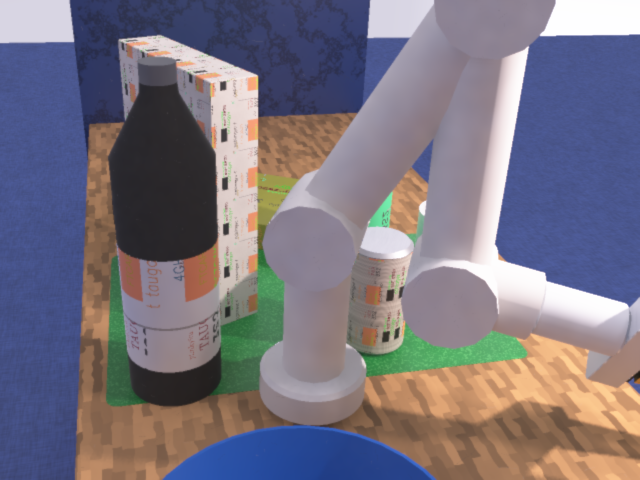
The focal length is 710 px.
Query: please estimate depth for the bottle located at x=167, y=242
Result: 58.3 cm
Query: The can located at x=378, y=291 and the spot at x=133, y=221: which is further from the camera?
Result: The can located at x=378, y=291
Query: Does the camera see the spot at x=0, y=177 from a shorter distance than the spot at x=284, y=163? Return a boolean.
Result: False
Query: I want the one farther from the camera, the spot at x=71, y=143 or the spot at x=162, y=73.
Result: The spot at x=71, y=143
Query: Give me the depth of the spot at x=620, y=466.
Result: 62.0 cm
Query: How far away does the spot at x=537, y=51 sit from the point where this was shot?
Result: 513.4 cm
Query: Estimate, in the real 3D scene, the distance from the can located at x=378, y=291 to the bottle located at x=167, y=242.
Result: 22.6 cm
